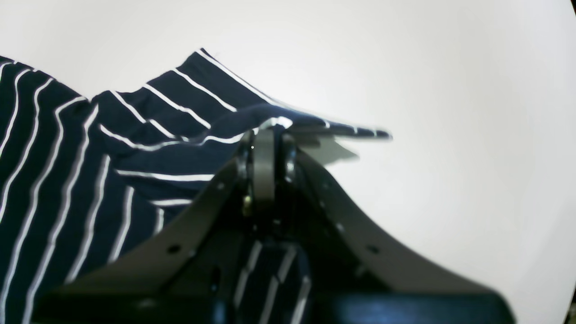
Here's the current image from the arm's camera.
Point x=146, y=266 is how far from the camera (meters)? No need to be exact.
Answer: Approx. 0.05 m.
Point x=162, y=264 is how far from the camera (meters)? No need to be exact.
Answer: Approx. 0.05 m.
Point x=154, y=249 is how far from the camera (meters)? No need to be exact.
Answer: Approx. 0.06 m.
